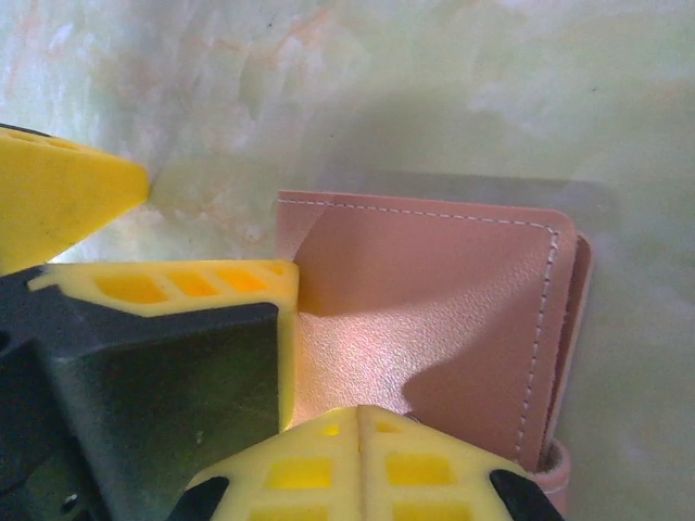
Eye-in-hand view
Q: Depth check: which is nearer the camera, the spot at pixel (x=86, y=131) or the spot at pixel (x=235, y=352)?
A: the spot at pixel (x=235, y=352)
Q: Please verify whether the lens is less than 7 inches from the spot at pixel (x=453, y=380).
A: yes
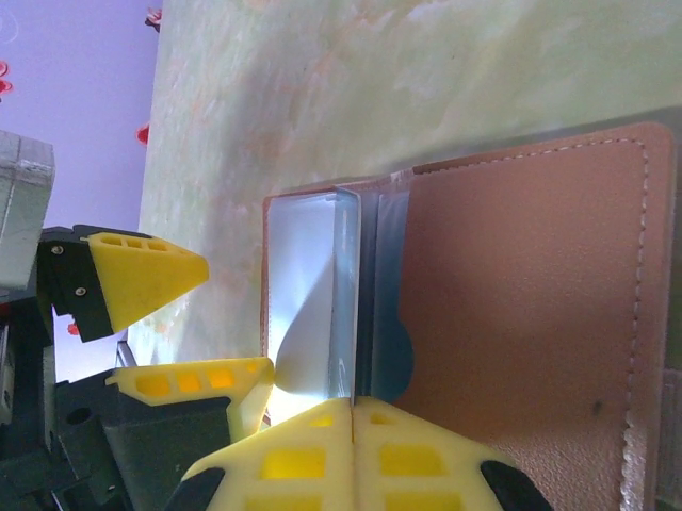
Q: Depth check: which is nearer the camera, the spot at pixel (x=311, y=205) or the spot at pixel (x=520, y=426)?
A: the spot at pixel (x=520, y=426)
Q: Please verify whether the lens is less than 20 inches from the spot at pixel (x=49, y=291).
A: yes
